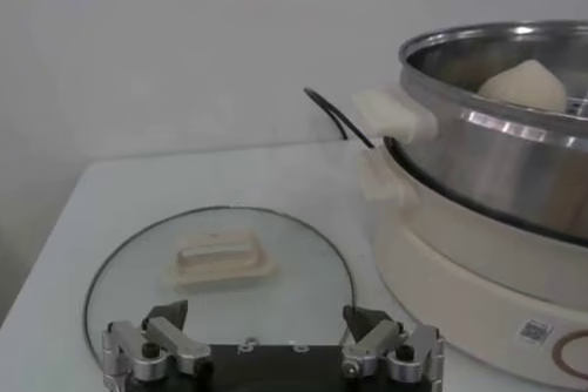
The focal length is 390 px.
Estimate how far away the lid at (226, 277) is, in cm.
41.9
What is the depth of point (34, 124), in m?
0.598
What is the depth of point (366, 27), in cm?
56.1
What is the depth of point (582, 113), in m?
0.393
